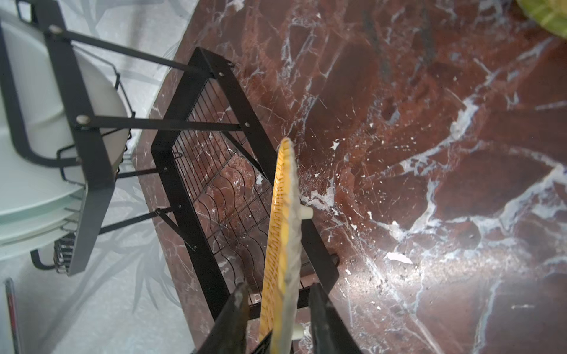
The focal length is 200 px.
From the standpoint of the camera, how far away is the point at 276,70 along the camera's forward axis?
1.064 feet

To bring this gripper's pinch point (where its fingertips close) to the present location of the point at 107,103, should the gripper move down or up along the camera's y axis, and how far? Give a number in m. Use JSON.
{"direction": "up", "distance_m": 0.118}

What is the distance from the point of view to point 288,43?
30.4 cm

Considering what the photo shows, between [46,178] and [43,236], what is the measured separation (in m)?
0.09

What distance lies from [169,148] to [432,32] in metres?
0.54

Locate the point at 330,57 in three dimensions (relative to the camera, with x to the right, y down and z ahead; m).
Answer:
(0.073, -0.152, 0.270)

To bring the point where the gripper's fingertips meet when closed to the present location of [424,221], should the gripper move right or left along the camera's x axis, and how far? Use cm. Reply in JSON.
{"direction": "right", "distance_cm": 17.2}

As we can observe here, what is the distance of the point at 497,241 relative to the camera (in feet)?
0.65

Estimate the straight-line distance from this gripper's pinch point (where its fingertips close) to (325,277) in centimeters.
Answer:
18.7

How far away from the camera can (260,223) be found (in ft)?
1.29

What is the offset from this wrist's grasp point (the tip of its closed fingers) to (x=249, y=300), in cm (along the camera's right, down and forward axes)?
(-6.2, 20.8, 35.4)

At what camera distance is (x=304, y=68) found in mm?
294

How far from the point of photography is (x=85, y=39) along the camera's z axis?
0.20m

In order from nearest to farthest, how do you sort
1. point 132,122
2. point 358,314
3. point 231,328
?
point 231,328, point 132,122, point 358,314

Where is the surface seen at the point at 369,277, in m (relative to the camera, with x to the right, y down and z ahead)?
(0.130, 0.130, 0.280)

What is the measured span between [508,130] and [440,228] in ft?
0.35

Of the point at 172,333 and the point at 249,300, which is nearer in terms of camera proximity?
the point at 249,300

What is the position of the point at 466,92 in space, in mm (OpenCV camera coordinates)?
(188, -79, 197)

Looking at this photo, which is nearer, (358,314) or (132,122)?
(132,122)

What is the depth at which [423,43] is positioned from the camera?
0.21 meters

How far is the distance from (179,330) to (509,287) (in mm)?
887

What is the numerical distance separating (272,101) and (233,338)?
32.1cm

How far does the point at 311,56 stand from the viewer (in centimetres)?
28.6

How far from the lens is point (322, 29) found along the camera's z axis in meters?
0.27

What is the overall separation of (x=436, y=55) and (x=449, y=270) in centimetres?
21.9

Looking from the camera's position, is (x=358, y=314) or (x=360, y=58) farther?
(x=358, y=314)

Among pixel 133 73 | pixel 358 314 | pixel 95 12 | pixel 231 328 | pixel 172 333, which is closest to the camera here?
pixel 231 328
